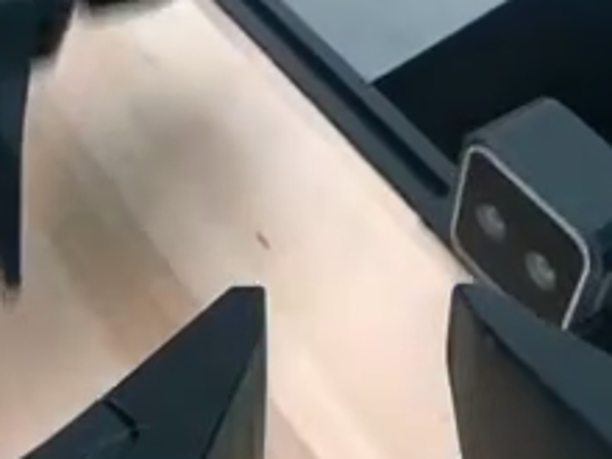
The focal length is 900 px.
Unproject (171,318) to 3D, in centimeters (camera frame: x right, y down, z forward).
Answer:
(-3.9, 2.5, 25.8)

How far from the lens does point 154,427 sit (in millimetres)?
70

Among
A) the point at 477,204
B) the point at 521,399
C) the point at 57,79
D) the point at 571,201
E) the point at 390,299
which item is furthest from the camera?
the point at 57,79

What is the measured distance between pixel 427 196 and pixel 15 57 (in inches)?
4.94

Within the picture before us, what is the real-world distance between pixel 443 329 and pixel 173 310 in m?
0.076

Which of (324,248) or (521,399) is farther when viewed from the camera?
(324,248)

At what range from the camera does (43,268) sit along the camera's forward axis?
0.272 meters

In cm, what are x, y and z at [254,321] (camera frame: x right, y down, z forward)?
(-0.5, 0.9, 9.4)

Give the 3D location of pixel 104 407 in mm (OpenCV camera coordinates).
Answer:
(-16, 14, 74)

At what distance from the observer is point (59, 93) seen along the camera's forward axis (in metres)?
0.316

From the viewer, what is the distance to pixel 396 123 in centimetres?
29.2

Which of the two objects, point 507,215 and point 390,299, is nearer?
point 507,215

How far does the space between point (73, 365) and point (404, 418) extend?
0.092 m

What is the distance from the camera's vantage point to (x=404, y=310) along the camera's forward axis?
0.254 metres

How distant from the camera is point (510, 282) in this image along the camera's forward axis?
9.15 inches

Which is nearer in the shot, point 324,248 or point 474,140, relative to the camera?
point 474,140

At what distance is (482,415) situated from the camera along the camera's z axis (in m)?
0.096

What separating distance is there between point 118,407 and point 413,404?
0.171m

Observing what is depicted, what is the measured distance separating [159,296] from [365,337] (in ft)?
0.200

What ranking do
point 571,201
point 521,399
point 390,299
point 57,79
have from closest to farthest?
1. point 521,399
2. point 571,201
3. point 390,299
4. point 57,79

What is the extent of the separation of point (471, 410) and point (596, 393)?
0.023 m

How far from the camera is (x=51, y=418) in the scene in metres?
0.243

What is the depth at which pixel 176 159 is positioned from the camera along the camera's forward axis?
293mm
